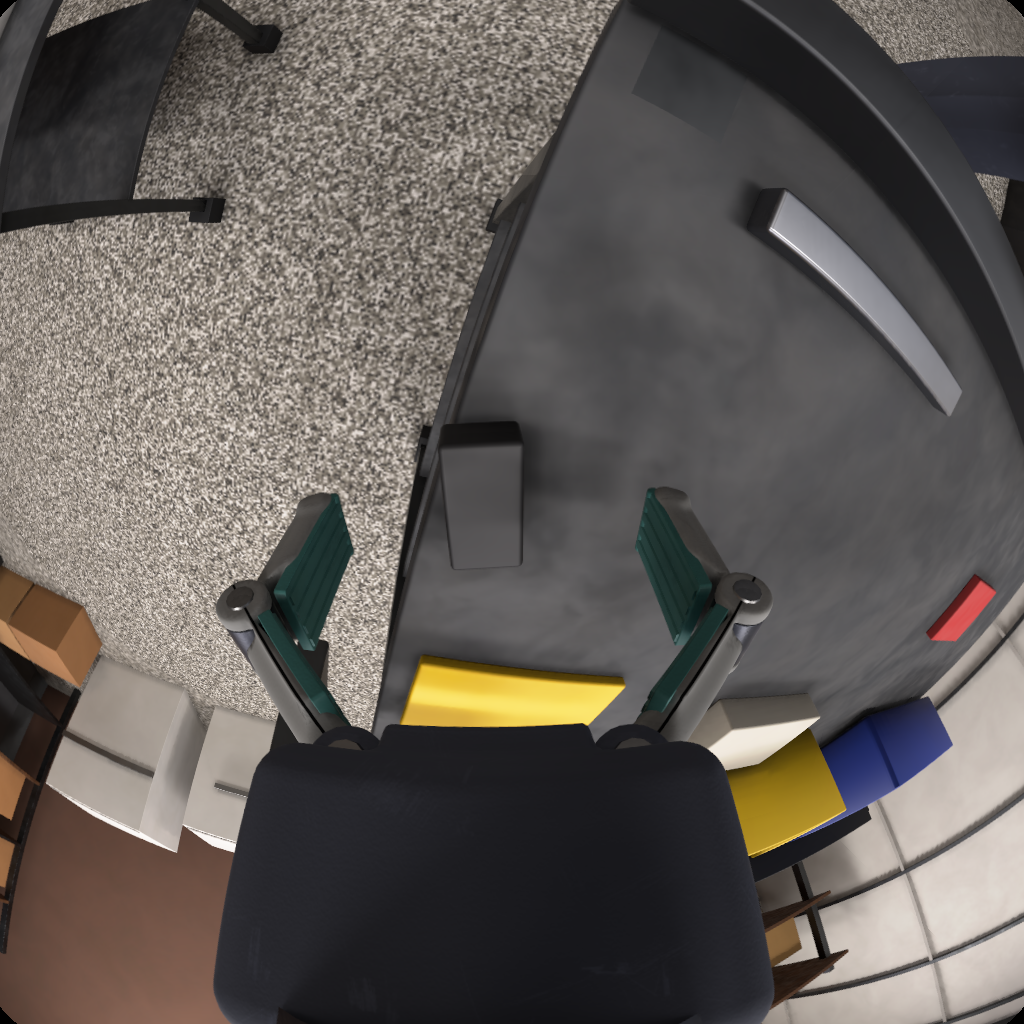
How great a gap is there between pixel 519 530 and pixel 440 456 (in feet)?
0.123

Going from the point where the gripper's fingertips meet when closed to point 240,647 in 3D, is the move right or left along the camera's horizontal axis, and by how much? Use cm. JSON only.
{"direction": "left", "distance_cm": 6.2}

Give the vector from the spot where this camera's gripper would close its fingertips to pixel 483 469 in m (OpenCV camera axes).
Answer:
(-0.002, -0.015, -0.008)

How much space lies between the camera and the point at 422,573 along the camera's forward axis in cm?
17.5

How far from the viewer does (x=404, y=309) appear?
2.855 feet

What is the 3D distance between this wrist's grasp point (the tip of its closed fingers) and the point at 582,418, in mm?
45

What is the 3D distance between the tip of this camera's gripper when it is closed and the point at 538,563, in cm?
4.8

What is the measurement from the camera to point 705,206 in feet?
0.329

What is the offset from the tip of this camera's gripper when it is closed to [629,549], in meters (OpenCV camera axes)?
(0.056, 0.014, 0.041)

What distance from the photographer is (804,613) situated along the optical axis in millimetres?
229

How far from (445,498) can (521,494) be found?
0.94 inches

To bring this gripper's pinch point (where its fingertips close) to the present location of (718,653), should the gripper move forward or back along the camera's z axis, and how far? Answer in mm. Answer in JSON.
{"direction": "back", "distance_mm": 53}

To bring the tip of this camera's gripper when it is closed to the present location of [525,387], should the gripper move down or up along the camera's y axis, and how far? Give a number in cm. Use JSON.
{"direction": "up", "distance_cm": 4.2}

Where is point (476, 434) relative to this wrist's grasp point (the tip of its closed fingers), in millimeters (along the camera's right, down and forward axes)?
(-5, -26, -7)

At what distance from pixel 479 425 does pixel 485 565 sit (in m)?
0.049

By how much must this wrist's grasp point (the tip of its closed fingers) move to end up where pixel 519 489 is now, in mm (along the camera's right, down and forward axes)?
(8, -9, -2)

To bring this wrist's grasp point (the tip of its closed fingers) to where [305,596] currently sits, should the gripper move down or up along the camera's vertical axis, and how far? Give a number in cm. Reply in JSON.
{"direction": "down", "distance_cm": 2.0}

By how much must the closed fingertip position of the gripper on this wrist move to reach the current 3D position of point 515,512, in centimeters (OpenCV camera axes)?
(0.7, -0.2, 0.3)

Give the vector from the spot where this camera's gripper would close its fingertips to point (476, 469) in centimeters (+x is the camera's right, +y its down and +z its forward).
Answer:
(-0.5, -1.5, -0.8)

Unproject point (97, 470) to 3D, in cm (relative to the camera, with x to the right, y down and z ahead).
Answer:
(-139.9, -14.0, 96.4)
